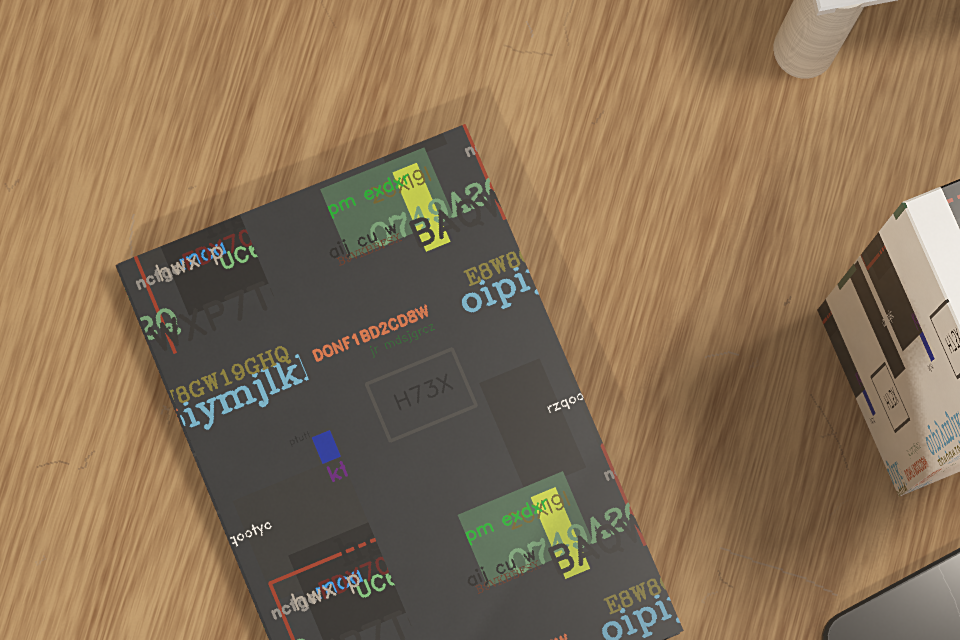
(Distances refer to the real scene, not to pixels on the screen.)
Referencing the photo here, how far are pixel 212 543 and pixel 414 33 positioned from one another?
21.5cm

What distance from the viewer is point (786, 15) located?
1261mm

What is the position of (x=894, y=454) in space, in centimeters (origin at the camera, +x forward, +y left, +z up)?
(124.3, -15.7, -5.1)

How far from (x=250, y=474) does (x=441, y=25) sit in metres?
0.194

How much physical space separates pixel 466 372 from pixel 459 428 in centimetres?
2.2

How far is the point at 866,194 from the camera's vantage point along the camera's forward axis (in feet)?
4.220

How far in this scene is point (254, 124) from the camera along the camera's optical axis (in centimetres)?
128.1

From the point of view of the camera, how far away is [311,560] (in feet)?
4.063

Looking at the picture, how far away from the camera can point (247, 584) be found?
4.058 ft

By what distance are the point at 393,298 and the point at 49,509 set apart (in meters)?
0.154

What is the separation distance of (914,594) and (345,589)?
21.6 centimetres

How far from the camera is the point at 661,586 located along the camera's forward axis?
1242 millimetres

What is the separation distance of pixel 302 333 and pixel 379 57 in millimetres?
117

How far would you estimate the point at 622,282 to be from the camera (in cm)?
127.6

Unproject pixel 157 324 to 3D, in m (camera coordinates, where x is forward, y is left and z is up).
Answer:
(1.252, 0.123, -0.002)

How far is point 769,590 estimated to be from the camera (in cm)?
125.8

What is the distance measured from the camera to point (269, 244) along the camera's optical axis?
1259 mm

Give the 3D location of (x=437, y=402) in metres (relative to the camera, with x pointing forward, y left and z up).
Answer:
(1.251, 0.016, -0.031)
